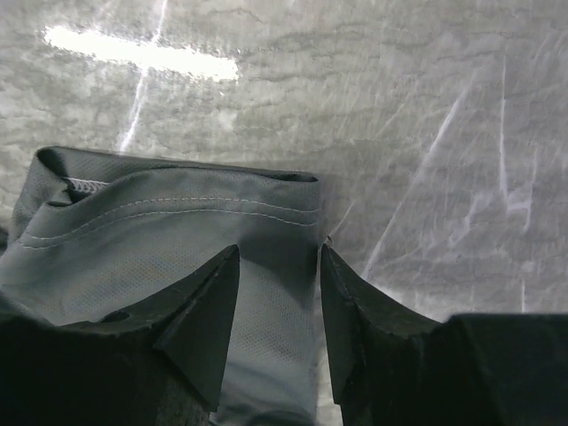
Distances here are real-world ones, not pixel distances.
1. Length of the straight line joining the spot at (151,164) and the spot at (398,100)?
4.0 inches.
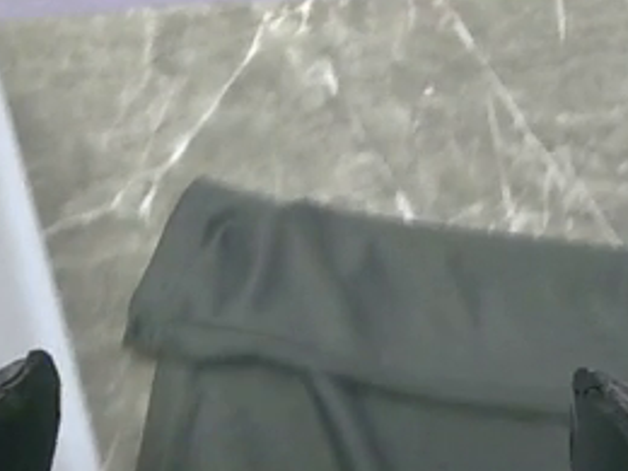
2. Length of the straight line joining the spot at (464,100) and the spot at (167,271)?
8.7 inches.
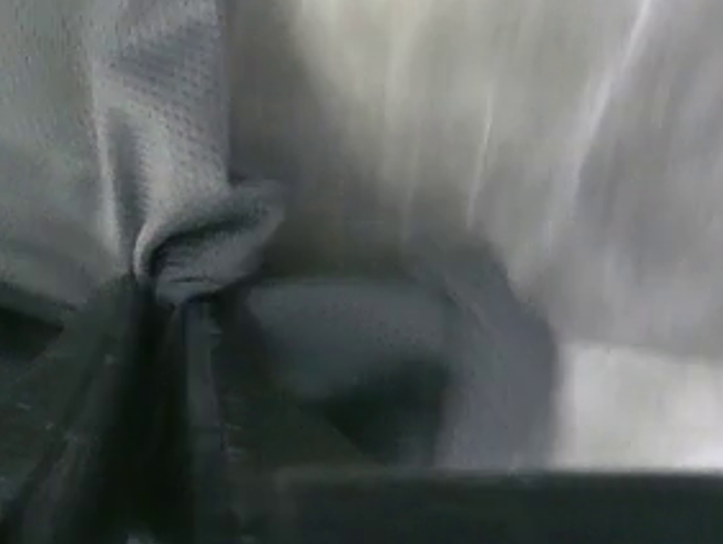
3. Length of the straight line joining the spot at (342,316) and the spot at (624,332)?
1.6 inches.
